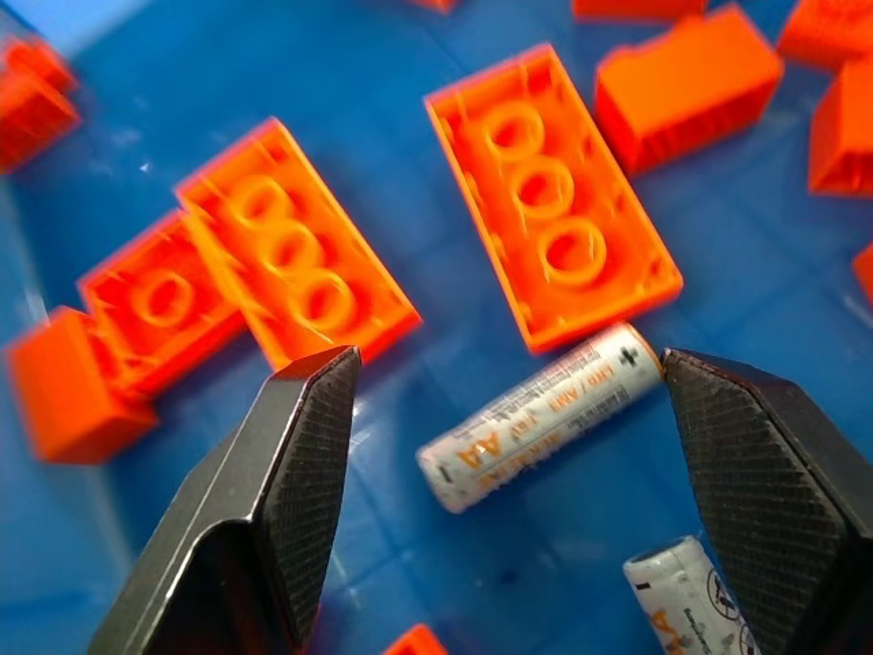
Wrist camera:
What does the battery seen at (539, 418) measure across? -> 1.5 cm
